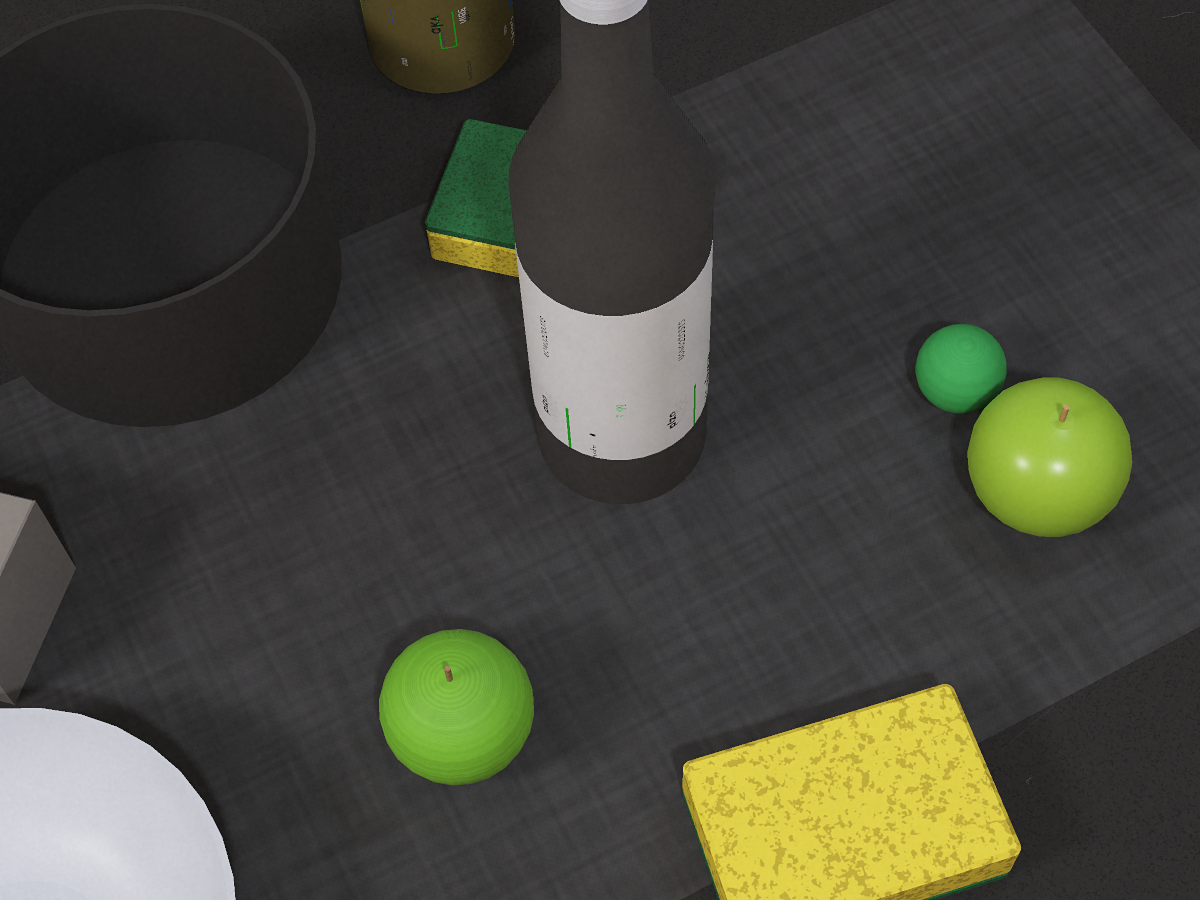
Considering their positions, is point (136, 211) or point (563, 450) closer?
point (563, 450)

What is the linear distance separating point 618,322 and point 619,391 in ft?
0.16

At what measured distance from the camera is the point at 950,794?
754 millimetres

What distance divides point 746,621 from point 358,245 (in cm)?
26.7

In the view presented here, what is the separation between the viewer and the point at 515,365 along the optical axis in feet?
2.94

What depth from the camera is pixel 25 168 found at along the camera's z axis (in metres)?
0.92

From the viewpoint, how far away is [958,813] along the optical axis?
0.75 m

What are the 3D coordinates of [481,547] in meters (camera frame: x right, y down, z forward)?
(-0.052, 0.043, 0.849)

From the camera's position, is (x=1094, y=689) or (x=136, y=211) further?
(x=136, y=211)

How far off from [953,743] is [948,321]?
0.728 feet

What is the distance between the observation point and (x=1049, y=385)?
813 millimetres

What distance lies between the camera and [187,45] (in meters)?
0.90

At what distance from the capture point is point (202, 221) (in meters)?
0.94

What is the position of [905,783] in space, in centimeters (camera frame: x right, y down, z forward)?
(11.9, 13.0, 75.7)

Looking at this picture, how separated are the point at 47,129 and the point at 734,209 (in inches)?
12.93

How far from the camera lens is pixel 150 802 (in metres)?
0.77

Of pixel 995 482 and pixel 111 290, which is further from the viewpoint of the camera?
pixel 111 290
